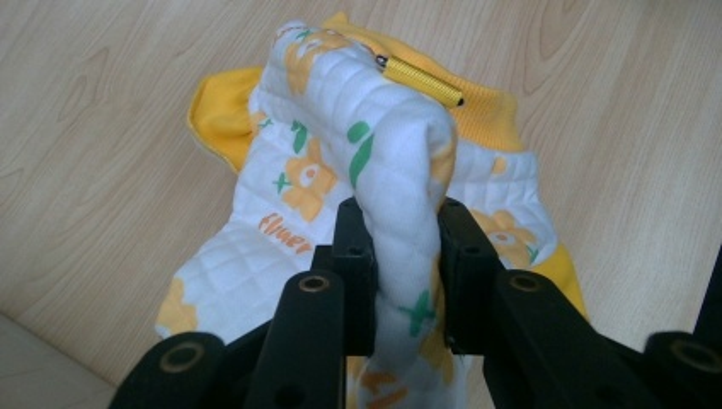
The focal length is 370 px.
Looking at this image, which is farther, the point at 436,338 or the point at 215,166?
the point at 215,166

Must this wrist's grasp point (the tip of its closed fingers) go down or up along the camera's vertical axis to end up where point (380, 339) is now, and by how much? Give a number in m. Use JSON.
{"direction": "down", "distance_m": 0.023}

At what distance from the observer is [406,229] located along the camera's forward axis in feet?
0.26

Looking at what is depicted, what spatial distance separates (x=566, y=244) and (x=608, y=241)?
2.5cm

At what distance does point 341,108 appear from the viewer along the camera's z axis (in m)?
0.10

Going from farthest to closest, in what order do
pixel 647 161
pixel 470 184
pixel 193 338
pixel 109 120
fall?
1. pixel 109 120
2. pixel 647 161
3. pixel 470 184
4. pixel 193 338

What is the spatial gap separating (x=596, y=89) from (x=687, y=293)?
0.429 ft

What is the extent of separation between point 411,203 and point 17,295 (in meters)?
0.27

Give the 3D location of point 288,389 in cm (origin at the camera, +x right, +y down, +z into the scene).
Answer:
(-1.0, 2.5, 5.0)

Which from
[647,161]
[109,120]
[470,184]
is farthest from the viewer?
[109,120]

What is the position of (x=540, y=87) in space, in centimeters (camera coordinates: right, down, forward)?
(11.5, -7.5, 23.5)

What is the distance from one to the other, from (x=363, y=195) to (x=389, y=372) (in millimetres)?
41

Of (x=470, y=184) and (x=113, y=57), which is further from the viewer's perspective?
(x=113, y=57)

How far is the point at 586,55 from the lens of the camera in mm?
238

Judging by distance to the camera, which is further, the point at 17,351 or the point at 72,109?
the point at 72,109

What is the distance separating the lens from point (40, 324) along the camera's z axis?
0.22 m

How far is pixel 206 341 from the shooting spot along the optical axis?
6.1cm

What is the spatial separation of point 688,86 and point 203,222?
315mm

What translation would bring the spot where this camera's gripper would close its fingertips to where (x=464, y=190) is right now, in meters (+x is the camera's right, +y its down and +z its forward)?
(0.029, -0.013, 0.027)

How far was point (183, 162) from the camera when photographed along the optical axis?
238 mm

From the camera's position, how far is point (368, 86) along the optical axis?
91mm

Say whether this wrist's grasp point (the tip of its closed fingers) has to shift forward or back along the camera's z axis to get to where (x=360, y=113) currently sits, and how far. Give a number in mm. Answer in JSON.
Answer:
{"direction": "back", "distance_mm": 24}

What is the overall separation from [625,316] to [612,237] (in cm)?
4.4

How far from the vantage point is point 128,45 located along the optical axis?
0.26 m

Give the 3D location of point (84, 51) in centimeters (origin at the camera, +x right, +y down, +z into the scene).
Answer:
(-19.4, -10.7, 25.7)

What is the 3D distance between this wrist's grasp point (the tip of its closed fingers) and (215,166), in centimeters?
16.3

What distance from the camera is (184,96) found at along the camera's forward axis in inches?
9.72
